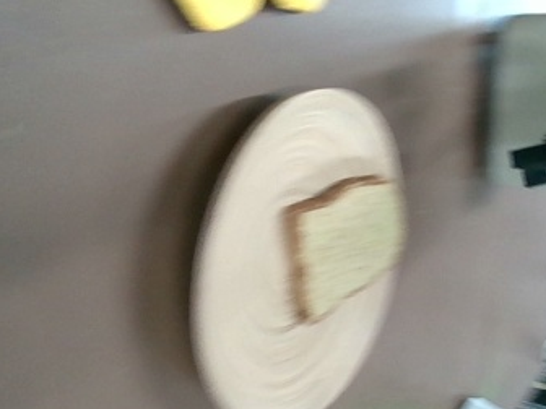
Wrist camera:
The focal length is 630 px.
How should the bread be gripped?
Grip it gently by the crust edges so it doesn't squash or tear.
Need depth of the round light-wood plate located at [265, 320] from the camera. A rough figure will do. Answer in a sentence.
The round light-wood plate located at [265, 320] has a depth from the camera of 540 mm.
Depth to pixel [283, 309], please. A rough figure will do. Answer in a sentence.
The estimated depth of pixel [283, 309] from the camera is 560 mm.
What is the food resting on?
Plate
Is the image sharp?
No, it's blurry
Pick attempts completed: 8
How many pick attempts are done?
8 pick attempts are done.
Depth to pixel [119, 90], please. A rough figure will do. Answer in a sentence.
The picture puts pixel [119, 90] at a depth of 415 mm.
